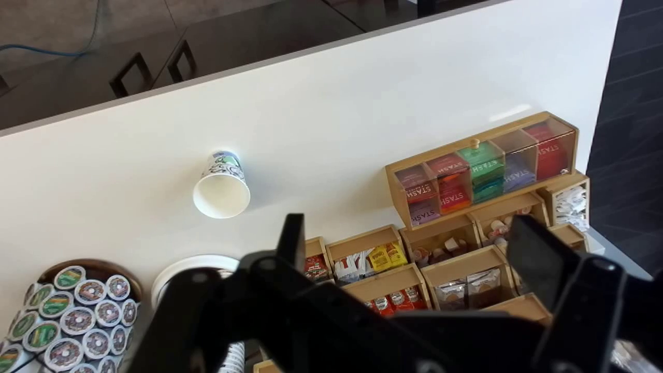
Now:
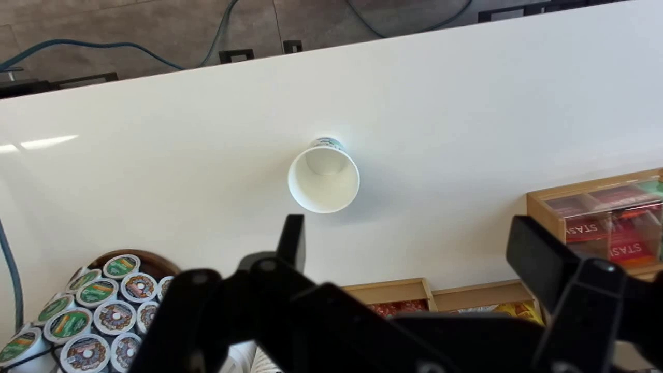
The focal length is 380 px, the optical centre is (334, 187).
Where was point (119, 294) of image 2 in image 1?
[75, 302]
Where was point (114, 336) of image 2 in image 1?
[82, 335]
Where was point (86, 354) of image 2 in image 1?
[64, 354]
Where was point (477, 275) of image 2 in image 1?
[359, 227]
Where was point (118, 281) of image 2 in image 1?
[71, 291]
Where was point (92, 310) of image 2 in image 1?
[57, 319]
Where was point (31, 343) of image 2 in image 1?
[17, 356]
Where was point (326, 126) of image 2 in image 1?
[218, 141]
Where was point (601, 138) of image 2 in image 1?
[430, 120]
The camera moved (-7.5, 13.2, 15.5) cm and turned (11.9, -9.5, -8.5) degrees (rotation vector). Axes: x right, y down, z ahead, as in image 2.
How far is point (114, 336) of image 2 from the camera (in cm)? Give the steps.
In image 1: (82, 335)
Lens distortion: small
With the camera's turn undone = (82, 335) rotated by (-11.9, 9.5, 8.5) degrees = (122, 378)
Shift in y = 378 - 336 = 42 px
Pixels from centre = 378 - 187 = 191 px
Depth = (focal length * move down - pixels from centre * move ahead) / shift = (380 * 13.2 - 191 * 15.5) / 42 = (5016 - 2960.5) / 42 = 2055.5 / 42 = 48.9 cm
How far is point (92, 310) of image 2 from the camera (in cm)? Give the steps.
In image 1: (57, 319)
Lens distortion: small
With the camera's turn undone = (57, 319) rotated by (-11.9, 9.5, 8.5) degrees = (105, 357)
Shift in y = 357 - 310 = 47 px
Pixels from centre = 357 - 187 = 170 px
Depth = (focal length * move down - pixels from centre * move ahead) / shift = (380 * 13.2 - 170 * 15.5) / 47 = (5016 - 2635) / 47 = 2381 / 47 = 50.7 cm
